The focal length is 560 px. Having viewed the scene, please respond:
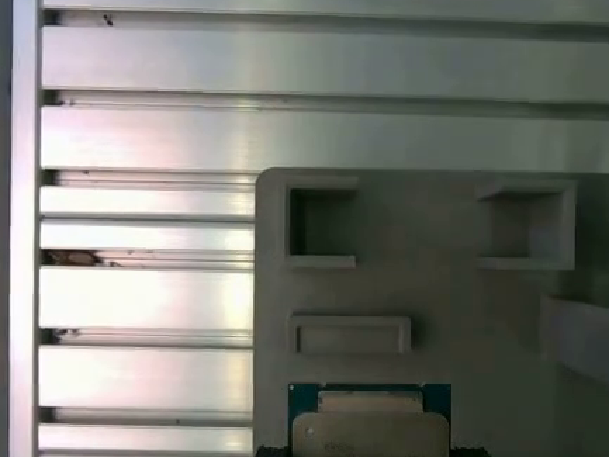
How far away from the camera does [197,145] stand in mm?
280

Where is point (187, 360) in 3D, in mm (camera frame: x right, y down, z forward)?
(-58, 66, 278)

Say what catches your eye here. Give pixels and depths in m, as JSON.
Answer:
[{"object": "grey plate", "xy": [494, 335], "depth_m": 0.266}]

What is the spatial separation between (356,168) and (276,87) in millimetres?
57

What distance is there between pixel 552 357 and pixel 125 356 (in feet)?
0.681

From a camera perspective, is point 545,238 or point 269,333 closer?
point 545,238

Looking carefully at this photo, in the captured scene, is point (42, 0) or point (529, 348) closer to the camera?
point (529, 348)

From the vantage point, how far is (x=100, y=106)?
0.933 ft

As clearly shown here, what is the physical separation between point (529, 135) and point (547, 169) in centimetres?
1.9

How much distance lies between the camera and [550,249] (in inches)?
9.43

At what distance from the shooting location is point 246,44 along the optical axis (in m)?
0.281

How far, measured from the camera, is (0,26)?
28.6 centimetres

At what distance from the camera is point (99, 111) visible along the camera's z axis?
0.283 meters

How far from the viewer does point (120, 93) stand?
11.17 inches

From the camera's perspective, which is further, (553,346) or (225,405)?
(225,405)

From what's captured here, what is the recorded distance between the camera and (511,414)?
265mm

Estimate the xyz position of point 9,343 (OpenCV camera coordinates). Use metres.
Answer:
(-0.147, 0.058, 0.282)

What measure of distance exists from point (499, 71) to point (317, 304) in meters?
0.147
